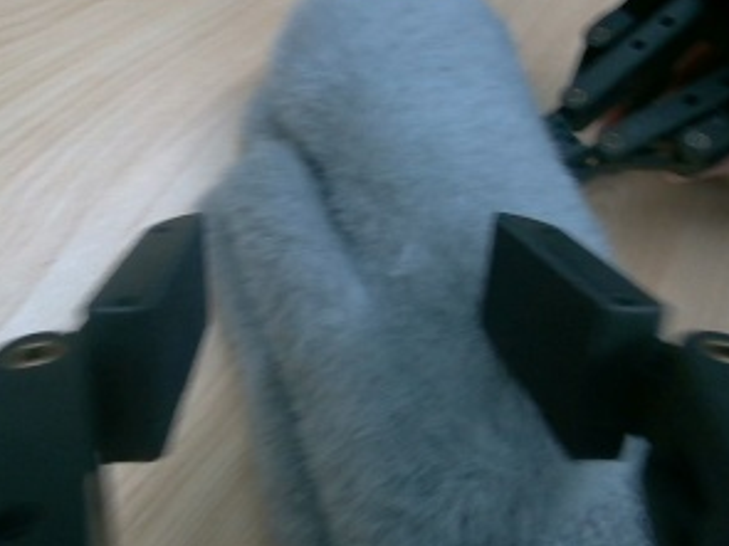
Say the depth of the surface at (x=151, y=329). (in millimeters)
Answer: Close to 69 millimeters.
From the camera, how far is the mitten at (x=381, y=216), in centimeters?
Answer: Around 13.5 centimeters.
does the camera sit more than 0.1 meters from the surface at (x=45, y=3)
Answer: Yes
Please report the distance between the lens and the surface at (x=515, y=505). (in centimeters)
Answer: 10.1 centimeters.
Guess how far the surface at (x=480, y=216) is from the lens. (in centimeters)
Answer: Close to 12.2 centimeters.
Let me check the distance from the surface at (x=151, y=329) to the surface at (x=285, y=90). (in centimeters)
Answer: The distance is about 11.2 centimeters.
